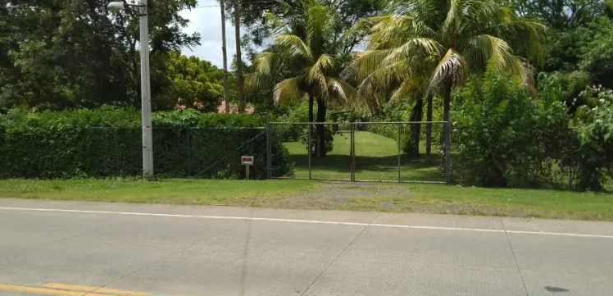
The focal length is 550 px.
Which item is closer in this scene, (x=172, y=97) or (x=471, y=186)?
(x=471, y=186)

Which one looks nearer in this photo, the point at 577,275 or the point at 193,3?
the point at 577,275

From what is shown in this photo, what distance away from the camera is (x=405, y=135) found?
102 feet

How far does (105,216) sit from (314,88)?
52.3 feet

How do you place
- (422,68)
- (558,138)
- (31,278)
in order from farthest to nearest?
(422,68) → (558,138) → (31,278)

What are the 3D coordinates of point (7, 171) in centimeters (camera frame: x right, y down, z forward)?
(-1093, 87, 1979)

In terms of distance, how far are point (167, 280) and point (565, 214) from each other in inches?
335

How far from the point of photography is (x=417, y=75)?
63.6 ft

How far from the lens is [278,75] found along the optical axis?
26.3 metres

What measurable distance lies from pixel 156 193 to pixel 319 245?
302 inches

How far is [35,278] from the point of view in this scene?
6381 mm

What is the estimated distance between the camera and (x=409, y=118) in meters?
35.2

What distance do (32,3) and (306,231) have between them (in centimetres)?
2549

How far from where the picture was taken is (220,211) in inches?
462

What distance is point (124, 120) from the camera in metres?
19.4

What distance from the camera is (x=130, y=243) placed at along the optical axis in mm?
8371

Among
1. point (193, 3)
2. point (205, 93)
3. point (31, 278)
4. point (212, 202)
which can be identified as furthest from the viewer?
point (205, 93)

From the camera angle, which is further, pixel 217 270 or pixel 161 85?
pixel 161 85

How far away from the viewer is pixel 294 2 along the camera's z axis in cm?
3083

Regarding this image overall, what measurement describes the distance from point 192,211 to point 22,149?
1116 centimetres

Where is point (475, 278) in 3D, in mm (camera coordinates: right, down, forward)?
(1983, 1528, 6493)

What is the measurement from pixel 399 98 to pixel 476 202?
1165 cm

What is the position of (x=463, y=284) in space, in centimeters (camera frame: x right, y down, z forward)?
(177, 154, 625)
